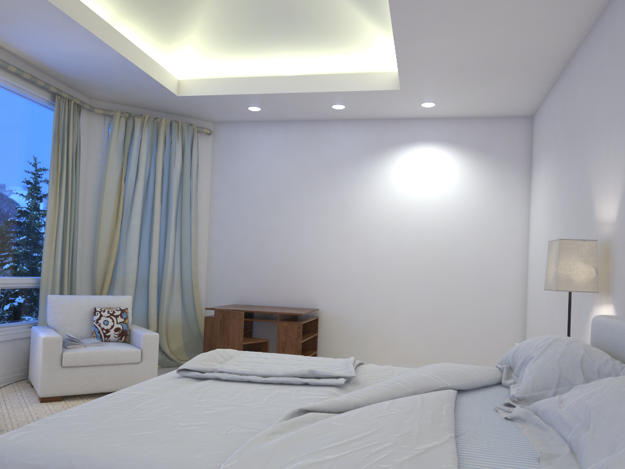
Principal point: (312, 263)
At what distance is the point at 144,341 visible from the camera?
13.1ft

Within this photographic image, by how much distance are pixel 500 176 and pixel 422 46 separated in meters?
1.91

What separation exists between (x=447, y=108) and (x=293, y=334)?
2.47 metres

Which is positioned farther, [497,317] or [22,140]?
[497,317]

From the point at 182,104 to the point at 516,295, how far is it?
11.9 feet

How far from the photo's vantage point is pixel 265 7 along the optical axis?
4.30 metres

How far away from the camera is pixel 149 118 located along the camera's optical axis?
5258 mm

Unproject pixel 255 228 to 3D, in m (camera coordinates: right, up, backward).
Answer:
(-0.59, 0.37, -5.58)

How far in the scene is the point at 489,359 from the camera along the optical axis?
5.07 m

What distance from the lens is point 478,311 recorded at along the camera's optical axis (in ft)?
16.7

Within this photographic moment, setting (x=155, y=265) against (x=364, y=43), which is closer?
(x=364, y=43)

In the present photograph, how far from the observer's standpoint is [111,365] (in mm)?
3884

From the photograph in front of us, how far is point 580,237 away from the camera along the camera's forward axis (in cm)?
333

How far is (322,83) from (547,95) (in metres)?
1.86

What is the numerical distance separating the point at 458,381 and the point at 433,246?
3208 mm

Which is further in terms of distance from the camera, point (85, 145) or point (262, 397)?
point (85, 145)

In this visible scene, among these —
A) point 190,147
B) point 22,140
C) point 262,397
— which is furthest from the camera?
point 190,147

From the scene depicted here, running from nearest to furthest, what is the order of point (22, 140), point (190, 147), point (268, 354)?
point (268, 354) < point (22, 140) < point (190, 147)

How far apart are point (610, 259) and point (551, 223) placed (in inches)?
55.8

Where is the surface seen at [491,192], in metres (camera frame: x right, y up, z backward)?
(1.69, 0.68, -5.11)

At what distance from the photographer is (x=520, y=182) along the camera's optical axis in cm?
506

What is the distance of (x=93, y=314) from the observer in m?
4.17

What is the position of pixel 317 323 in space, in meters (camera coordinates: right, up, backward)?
(0.05, -0.60, -5.38)
